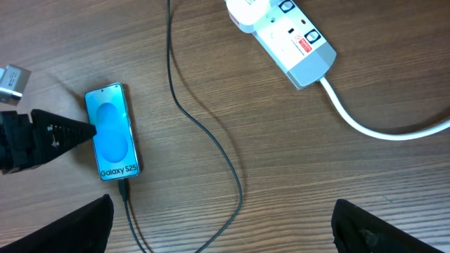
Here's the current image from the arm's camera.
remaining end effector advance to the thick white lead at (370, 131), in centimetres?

19.6 cm

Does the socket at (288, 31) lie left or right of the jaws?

Right

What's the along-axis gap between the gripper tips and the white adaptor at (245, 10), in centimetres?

24.3 cm

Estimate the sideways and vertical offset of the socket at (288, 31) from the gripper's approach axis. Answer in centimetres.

Right 8.6 cm / up 5.9 cm

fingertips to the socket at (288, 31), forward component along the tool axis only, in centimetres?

25.5 cm

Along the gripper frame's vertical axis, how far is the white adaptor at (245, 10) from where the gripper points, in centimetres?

Up 8.4 cm

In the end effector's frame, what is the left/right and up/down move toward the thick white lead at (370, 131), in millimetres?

Right 191 mm / down 59 mm

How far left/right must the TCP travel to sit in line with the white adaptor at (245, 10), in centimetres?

Right 2.7 cm

